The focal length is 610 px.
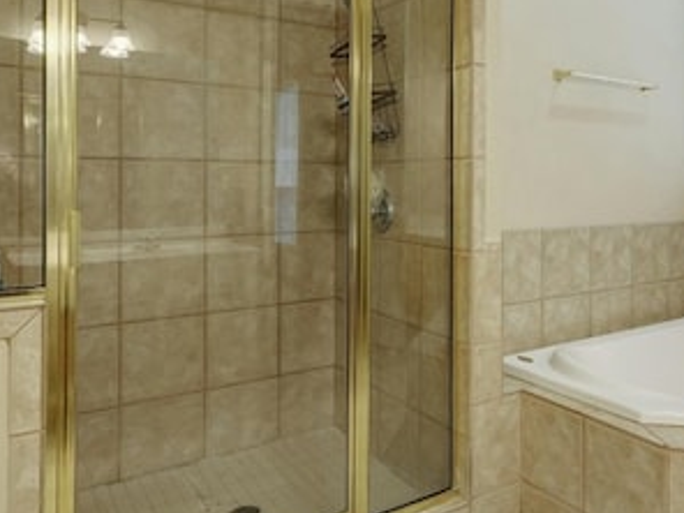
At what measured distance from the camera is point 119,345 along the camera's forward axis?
91.7 inches

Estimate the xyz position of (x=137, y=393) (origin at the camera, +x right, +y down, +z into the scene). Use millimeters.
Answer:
(-695, 471, 2447)

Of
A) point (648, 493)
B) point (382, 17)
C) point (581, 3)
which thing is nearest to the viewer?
point (648, 493)

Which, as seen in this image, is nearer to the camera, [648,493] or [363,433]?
[648,493]

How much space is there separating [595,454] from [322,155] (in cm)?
135

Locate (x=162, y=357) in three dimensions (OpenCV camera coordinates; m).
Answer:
(-0.63, 0.36, 2.51)

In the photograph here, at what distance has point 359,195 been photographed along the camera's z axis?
2043mm

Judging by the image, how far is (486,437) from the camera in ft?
6.90

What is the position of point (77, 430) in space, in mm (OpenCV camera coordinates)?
(-657, 436, 1818)

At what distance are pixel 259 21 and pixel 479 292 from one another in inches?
52.3

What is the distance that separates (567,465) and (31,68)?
1.88 meters

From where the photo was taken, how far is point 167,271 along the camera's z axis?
2.46m

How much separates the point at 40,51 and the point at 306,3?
93cm

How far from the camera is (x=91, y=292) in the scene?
6.78 feet

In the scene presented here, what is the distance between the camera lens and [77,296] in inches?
70.2

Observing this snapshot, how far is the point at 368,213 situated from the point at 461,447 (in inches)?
33.4

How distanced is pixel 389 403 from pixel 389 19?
130 centimetres

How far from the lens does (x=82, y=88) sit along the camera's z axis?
1.69 m

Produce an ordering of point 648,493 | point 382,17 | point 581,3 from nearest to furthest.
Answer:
point 648,493
point 382,17
point 581,3

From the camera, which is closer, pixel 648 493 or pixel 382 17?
pixel 648 493

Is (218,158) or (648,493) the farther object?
(218,158)

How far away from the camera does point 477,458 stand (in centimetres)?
209

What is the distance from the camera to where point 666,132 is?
2663mm
